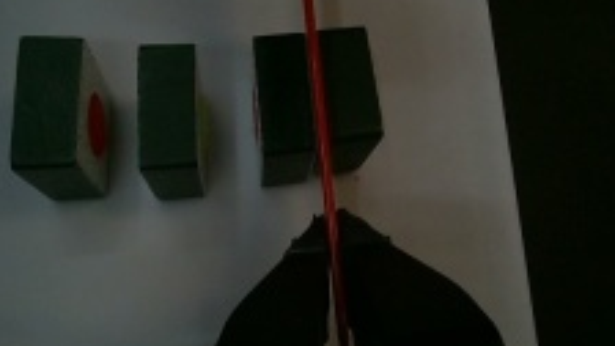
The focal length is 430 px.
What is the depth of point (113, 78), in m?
0.176
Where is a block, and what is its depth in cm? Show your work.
Position in the image: (61, 97)
Opposite edges: (15, 118), (108, 118)
Span in the image = 108 − 15 = 93 px
Actual span ≈ 3.2 cm
Depth = focal length × actual span ÷ span in the image = 430 × 3.2 ÷ 93 = 14.8 cm
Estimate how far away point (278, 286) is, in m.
0.095
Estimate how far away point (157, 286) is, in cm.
15.9
